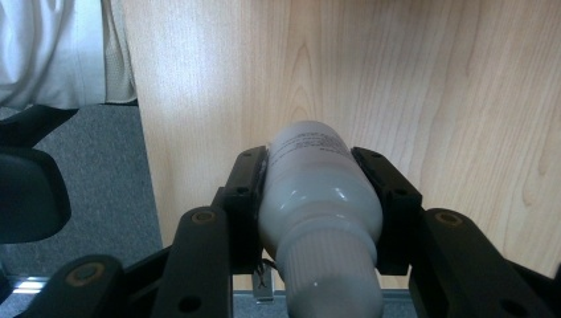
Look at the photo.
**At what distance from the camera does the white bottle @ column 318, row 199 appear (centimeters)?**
Close to 7.1 cm.

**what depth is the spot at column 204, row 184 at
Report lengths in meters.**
0.253 m from the camera.

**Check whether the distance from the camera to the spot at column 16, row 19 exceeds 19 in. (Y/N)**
N

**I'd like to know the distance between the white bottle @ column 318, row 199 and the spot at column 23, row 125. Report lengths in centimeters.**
approx 42.7 cm

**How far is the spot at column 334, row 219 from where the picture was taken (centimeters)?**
Around 6.5 cm.

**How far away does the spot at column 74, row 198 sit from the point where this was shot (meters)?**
About 0.923 m.

